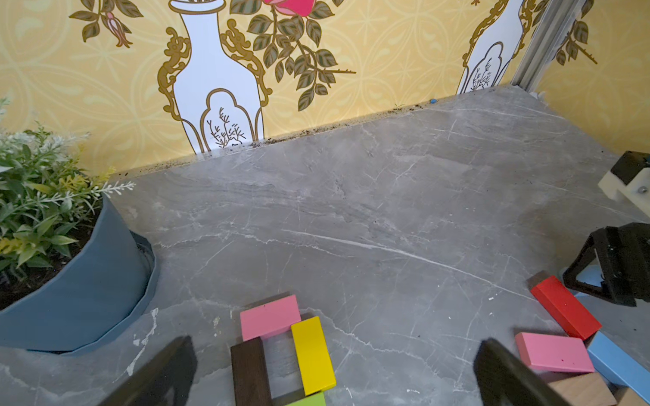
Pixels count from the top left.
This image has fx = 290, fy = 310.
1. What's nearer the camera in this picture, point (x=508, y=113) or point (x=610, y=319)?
point (x=610, y=319)
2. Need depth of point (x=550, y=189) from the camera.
44 cm
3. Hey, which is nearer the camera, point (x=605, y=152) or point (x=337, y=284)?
point (x=337, y=284)
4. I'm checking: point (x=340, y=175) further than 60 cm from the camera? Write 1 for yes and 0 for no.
0
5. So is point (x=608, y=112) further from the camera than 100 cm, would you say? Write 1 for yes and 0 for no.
0
